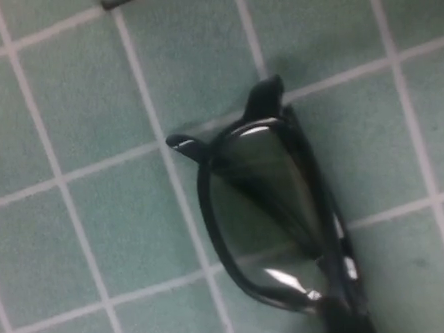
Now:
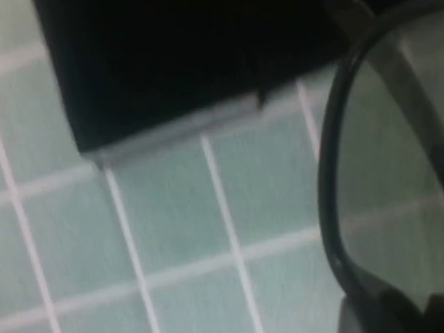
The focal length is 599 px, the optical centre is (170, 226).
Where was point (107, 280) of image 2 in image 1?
[122, 144]
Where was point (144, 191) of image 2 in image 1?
[159, 35]
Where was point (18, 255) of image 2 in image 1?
[21, 120]
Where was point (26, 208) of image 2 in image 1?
[25, 65]
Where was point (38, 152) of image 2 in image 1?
out of view
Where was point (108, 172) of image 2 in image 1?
[117, 15]
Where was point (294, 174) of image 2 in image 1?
[335, 2]
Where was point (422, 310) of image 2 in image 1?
on the gripper
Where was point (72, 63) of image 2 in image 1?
out of view
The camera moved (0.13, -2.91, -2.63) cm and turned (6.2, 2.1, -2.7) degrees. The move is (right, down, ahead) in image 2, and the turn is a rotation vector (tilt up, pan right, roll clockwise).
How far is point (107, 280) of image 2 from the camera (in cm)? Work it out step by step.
Match in image 1: (122, 144)
Lens distortion: small
With the camera's turn undone = (122, 144) rotated by (-6.2, -2.1, 2.7) degrees = (103, 206)
Shift in y = 206 − 280 = -74 px
Pixels from centre = 206 − 226 = -20 px
Depth = (focal length × move down − pixels from centre × move ahead) / shift = (599 × (-2.91) − (-20) × (-2.63)) / (-74) = (-1743.09 − 52.6) / (-74) = -1795.69 / (-74) = 24.3 cm
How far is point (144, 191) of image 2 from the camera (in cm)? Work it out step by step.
Match in image 1: (159, 35)
Lens distortion: small
With the camera's turn undone = (159, 35) rotated by (-6.2, -2.1, 2.7) degrees = (145, 103)
Shift in y = 103 − 191 = -88 px
Pixels from centre = 103 − 226 = -123 px
Depth = (focal length × move down − pixels from centre × move ahead) / shift = (599 × (-2.91) − (-123) × (-2.63)) / (-88) = (-1743.09 − 323.49) / (-88) = -2066.58 / (-88) = 23.5 cm
